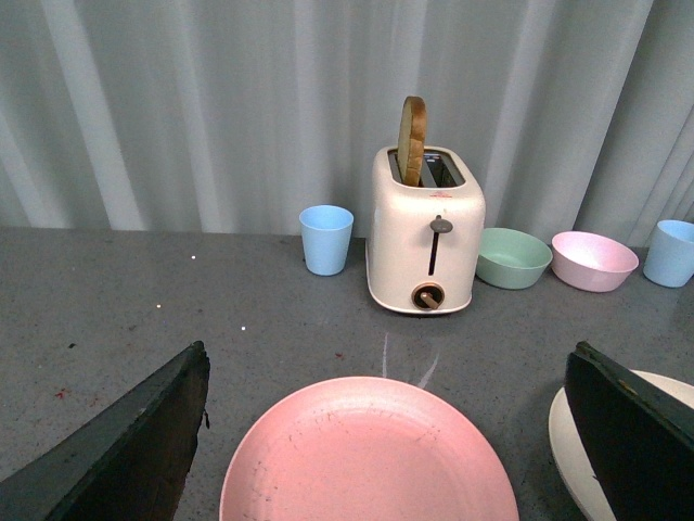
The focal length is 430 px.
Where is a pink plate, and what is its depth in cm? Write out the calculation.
Pixel: (355, 447)
Opposite edges: (238, 448), (491, 448)
Size in pixels = 491 - 238 = 253 px
Actual size ≈ 21.7 cm
Distance = focal length · actual size / size in pixels = 430 · 21.7 / 253 = 36.9 cm
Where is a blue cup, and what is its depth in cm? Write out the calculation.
Pixel: (333, 246)
Opposite edges: (326, 205), (326, 275)
Size in pixels = 275 - 205 = 70 px
Actual size ≈ 10.3 cm
Distance = focal length · actual size / size in pixels = 430 · 10.3 / 70 = 63.3 cm
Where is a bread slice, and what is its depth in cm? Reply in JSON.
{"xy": [413, 124], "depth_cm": 51.2}
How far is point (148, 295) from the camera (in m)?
0.582
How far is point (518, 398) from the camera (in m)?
0.452
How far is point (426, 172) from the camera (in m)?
0.574
